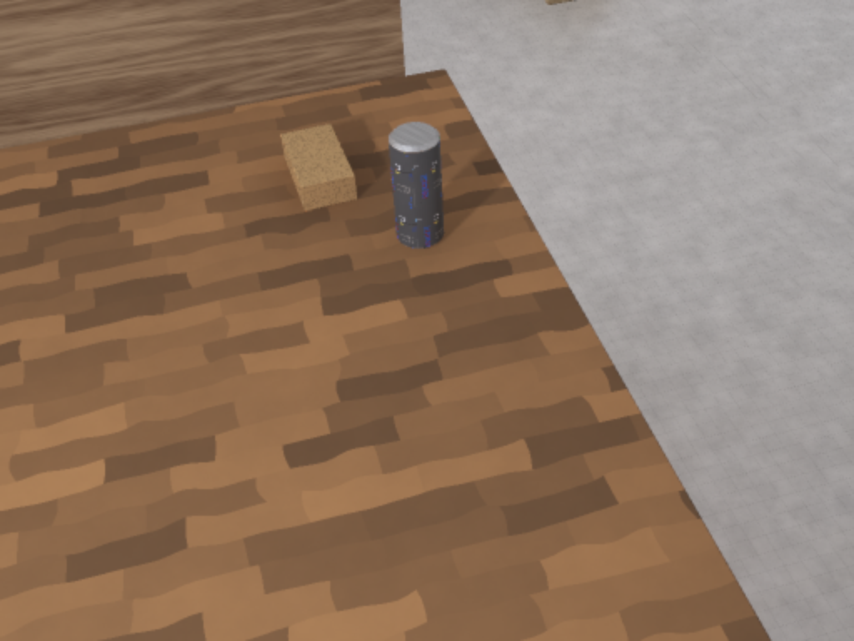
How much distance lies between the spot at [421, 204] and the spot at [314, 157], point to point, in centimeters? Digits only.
18.9

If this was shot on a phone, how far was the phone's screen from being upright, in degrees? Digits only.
44

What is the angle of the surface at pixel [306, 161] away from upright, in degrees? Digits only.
90

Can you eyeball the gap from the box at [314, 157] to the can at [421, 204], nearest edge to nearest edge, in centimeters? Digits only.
7.7

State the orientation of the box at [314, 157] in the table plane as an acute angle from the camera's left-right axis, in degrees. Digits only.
72

